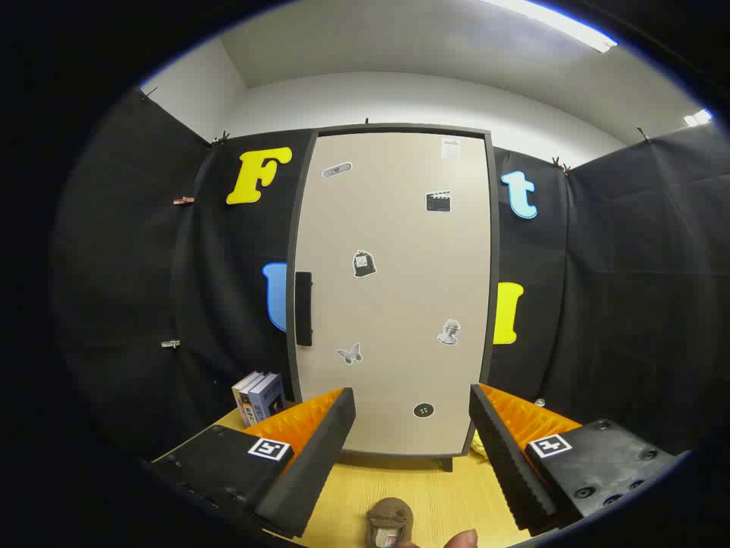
Question: what depth is point (417, 192) at
Use metres. Leave out the unit.
Answer: 0.446

Question: Say the depth of the black vertical handle. Use metres. Leave out the unit.
Answer: 0.464

Question: For the log: distance between the tall beige shoe cabinet @ (391, 289) and point (368, 288) (metres)? Leave out the unit.
Answer: 0.043

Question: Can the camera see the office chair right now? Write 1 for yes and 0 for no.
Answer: 0

